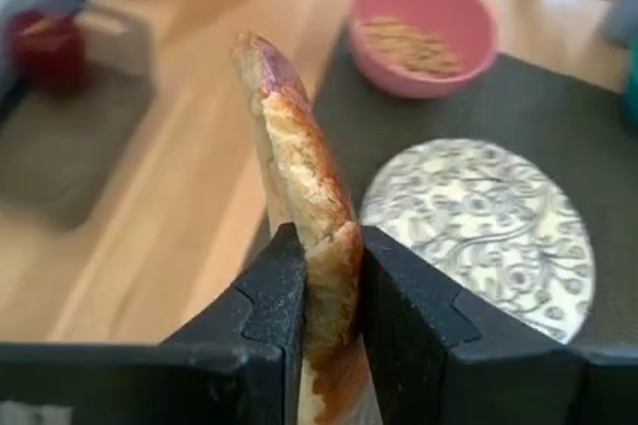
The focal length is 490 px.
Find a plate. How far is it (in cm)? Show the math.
Pixel: (467, 204)
Endpoints: (393, 159), (593, 284)
Apparent size = √((593 - 393)² + (284 - 159)²) = 236 px
Real size ≈ 20.6 cm
Depth = focal length × real size / apparent size = 490 × 20.6 / 236 = 42.8 cm
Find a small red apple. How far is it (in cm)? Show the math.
Pixel: (44, 38)
Endpoints: (46, 11), (46, 89)
Apparent size = 89 - 11 = 78 px
Real size ≈ 7.2 cm
Depth = focal length × real size / apparent size = 490 × 7.2 / 78 = 45.2 cm
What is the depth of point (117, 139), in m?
0.472
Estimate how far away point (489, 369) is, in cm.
4.8
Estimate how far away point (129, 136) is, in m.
0.475
